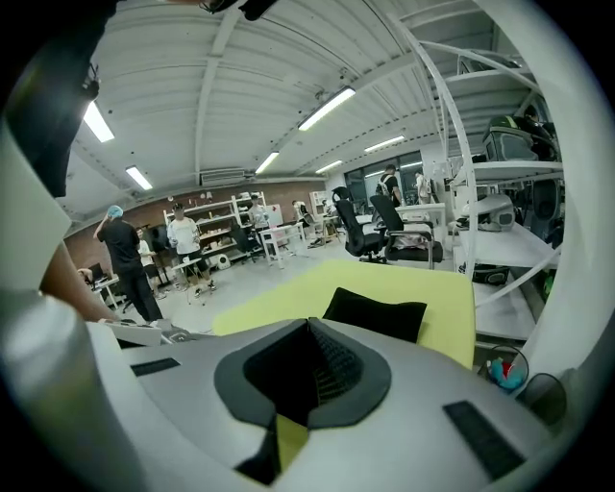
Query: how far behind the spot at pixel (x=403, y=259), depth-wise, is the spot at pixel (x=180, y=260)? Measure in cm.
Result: Something like 82 centimeters.
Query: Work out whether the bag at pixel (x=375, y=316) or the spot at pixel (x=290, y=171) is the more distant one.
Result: Probably the spot at pixel (x=290, y=171).
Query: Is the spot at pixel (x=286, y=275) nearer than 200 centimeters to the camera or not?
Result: No.
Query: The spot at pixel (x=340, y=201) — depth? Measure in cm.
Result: It's 157 centimeters away.
